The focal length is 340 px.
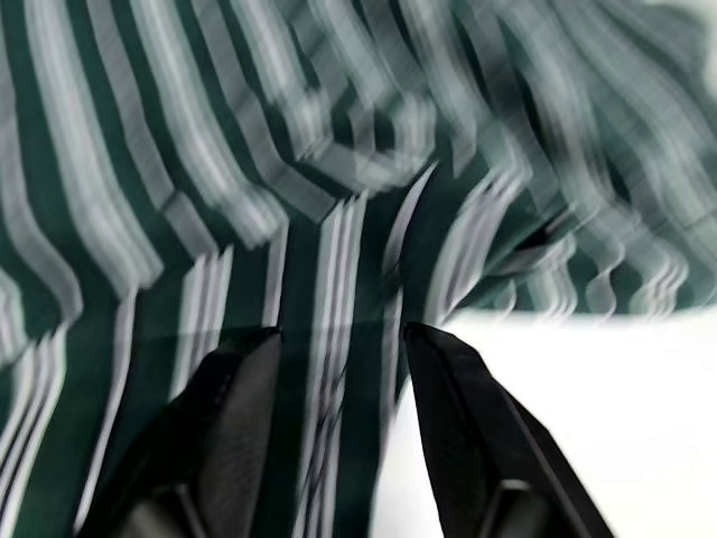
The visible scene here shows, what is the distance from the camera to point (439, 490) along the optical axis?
0.229 feet

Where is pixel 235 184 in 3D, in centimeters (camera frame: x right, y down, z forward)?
(-4.7, -4.1, 13.2)

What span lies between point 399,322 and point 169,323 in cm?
7.8

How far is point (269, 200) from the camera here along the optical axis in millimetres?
127

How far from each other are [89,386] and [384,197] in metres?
0.118

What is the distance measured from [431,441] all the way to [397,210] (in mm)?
83

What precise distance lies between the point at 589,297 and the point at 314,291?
0.385 feet

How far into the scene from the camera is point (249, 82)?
0.470ft

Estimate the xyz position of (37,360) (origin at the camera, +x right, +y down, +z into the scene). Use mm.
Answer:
(-103, 22, 108)

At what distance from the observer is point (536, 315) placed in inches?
5.30

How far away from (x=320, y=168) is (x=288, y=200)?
21mm

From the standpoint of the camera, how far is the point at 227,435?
0.206 ft

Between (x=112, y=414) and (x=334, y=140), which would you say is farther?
(x=334, y=140)

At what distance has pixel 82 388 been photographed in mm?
107

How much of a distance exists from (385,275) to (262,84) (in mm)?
97

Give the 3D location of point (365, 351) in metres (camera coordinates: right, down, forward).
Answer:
(0.003, 0.020, 0.114)

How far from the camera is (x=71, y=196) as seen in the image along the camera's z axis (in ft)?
0.400

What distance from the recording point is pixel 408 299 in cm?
12.1

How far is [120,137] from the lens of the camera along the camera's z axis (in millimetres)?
132
